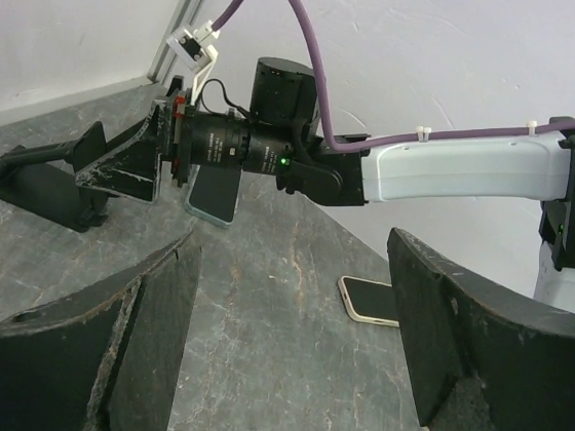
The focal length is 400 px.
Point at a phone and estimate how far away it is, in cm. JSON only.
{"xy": [369, 300], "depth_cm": 63.2}
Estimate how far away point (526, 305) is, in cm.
8.0
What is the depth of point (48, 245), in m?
0.41
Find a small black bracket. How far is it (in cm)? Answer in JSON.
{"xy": [22, 181], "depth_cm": 43.7}
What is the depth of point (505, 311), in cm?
7.4
